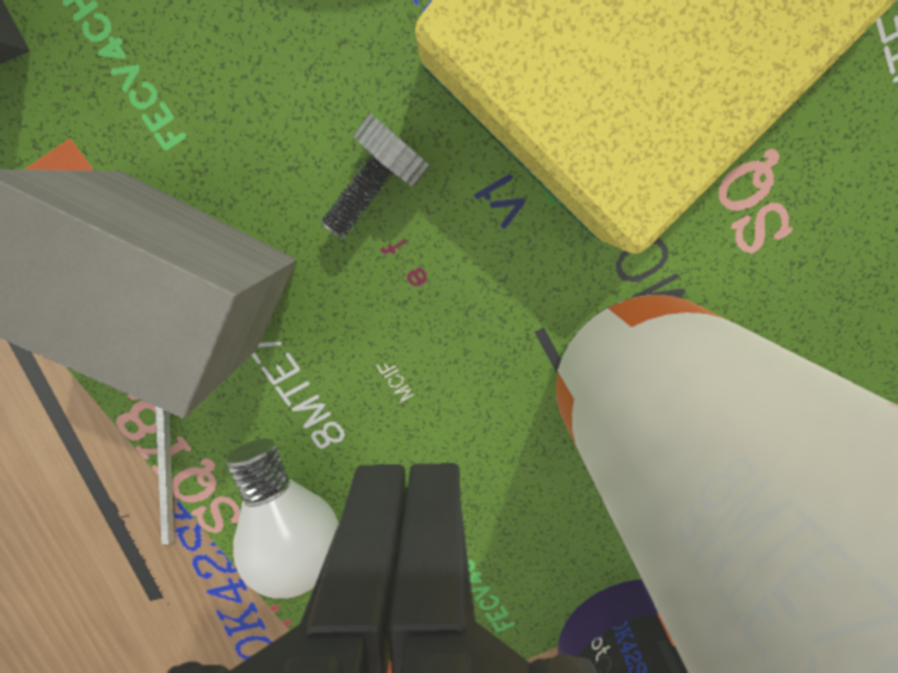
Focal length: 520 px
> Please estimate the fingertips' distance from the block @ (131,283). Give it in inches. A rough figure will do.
3 inches
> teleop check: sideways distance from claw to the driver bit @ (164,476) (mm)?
80 millimeters left
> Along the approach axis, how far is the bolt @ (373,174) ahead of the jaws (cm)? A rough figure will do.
4 centimeters
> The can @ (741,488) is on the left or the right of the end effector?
right
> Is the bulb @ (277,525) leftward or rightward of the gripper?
left
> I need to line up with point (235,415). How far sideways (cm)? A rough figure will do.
6 centimeters left
